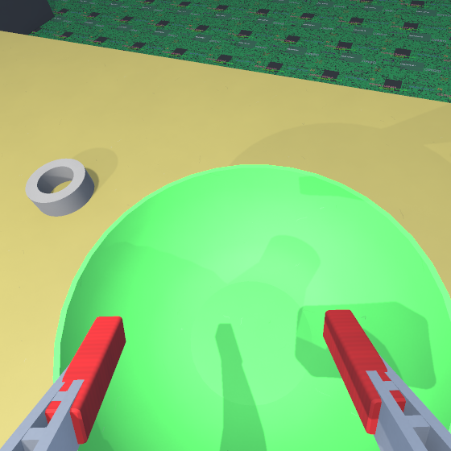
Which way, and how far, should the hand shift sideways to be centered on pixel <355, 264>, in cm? 8.2 cm right
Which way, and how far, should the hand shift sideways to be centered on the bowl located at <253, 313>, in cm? 2.0 cm right
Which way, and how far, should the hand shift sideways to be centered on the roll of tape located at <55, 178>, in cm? 15.3 cm left
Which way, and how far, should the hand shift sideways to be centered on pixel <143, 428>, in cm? 4.0 cm left
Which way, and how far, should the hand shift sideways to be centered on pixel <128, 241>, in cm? 5.8 cm left
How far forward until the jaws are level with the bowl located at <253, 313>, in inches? 3.7 in
